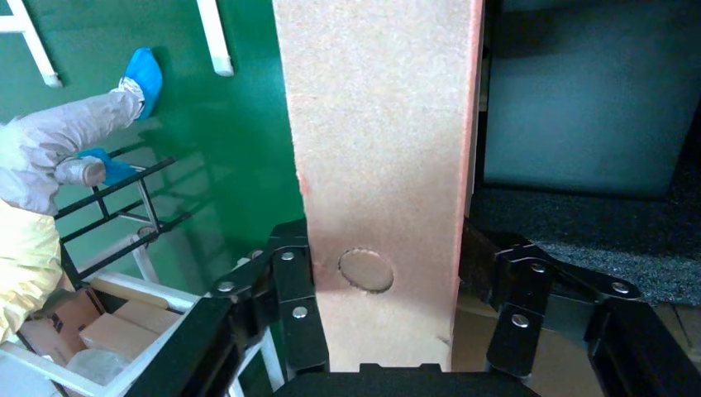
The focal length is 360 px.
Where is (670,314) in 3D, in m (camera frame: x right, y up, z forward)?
(0.284, -0.100, 0.318)

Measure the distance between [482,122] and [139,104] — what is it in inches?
53.57

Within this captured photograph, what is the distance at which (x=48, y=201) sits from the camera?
1.043m

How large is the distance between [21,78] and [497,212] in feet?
7.315

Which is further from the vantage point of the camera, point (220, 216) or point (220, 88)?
point (220, 216)

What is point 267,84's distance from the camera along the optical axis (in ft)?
3.773

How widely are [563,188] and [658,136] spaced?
0.282 ft

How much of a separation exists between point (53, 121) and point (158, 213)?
822 millimetres

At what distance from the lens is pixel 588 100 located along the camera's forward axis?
31.8 centimetres

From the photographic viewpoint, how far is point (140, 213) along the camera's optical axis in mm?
1783

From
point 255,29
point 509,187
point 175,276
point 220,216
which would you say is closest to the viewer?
point 509,187

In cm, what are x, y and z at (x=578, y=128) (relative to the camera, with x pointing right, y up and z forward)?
(21.0, 6.9, 33.1)

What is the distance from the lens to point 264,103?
1190 mm

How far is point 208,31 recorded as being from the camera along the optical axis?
1.115 meters

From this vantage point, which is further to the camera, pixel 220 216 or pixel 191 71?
pixel 220 216

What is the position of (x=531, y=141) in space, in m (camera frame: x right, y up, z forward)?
(0.177, 0.060, 0.352)

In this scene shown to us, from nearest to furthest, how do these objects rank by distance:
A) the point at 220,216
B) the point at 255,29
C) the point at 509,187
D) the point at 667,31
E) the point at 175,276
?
the point at 667,31 < the point at 509,187 < the point at 255,29 < the point at 220,216 < the point at 175,276

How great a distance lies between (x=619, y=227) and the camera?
11.82 inches

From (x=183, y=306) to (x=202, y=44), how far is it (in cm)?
88.7

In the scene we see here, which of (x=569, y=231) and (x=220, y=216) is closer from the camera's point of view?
(x=569, y=231)

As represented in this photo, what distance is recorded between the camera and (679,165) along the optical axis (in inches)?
13.24

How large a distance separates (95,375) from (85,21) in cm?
124.1

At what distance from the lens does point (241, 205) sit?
149.9 centimetres
